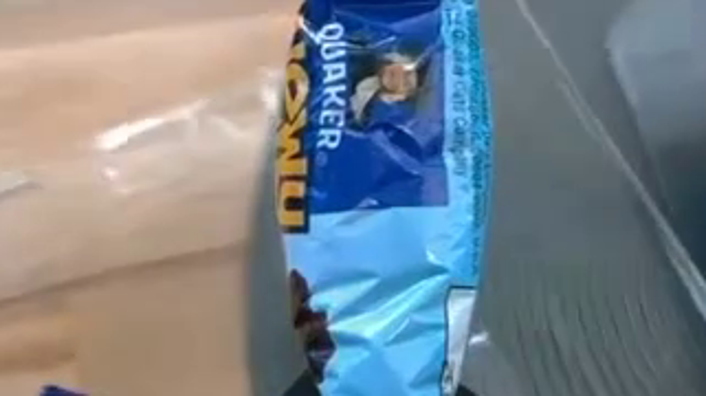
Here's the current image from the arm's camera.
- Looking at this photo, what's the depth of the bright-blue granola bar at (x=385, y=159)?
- Approximately 3.4 inches.
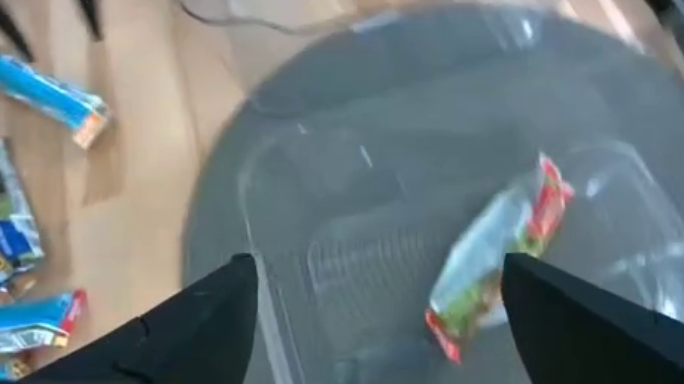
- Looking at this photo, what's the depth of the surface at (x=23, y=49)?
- Approximately 10.2 inches.
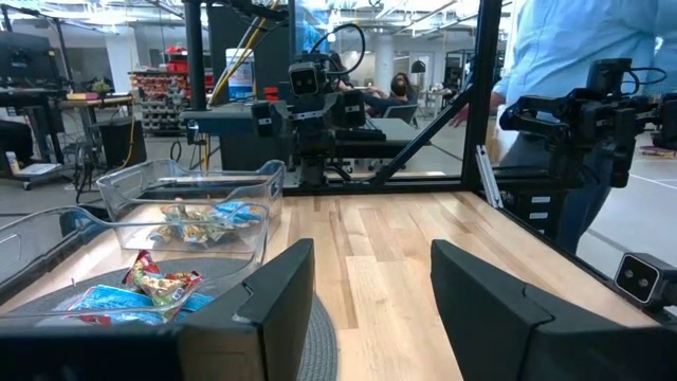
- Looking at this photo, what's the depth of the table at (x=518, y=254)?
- Approximately 16.5 inches.
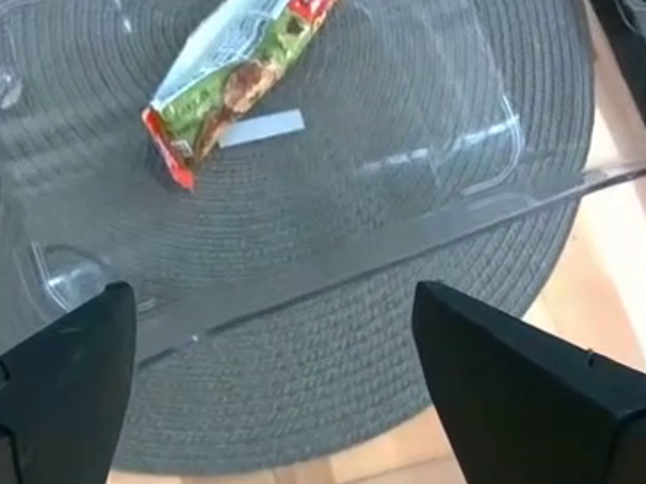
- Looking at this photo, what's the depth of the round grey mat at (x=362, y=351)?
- Approximately 10.0 inches.
